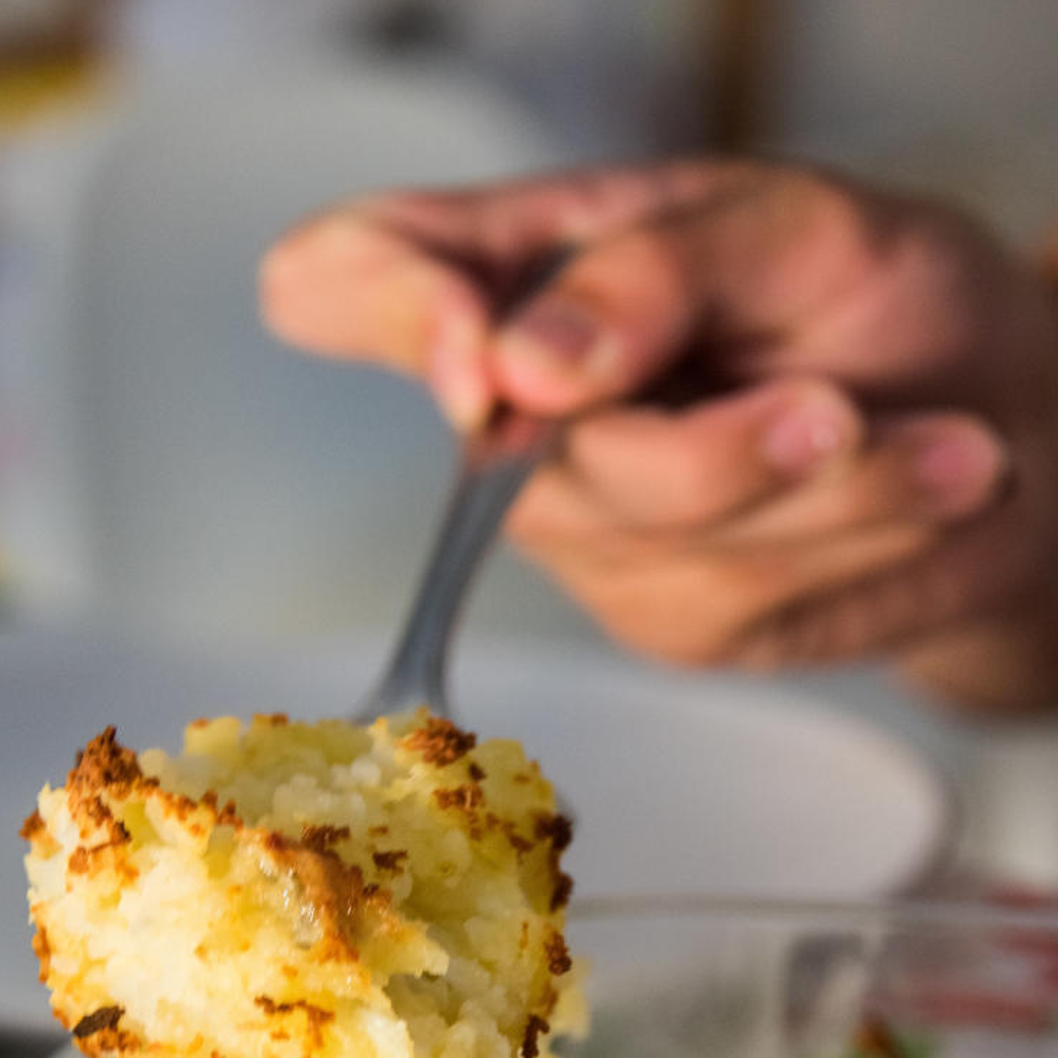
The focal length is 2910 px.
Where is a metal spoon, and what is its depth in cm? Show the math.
Location: (459, 557)
Edge pixels: (364, 723), (521, 416)
Size in pixels = sqrt((521 - 364)**2 + (723 - 416)**2) = 345 px
Real size ~ 5.5 cm
Depth = focal length * real size / size in pixels = 2910 * 5.5 / 345 = 46.4 cm
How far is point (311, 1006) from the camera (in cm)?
32.6
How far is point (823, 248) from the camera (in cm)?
50.9
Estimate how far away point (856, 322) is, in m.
0.522
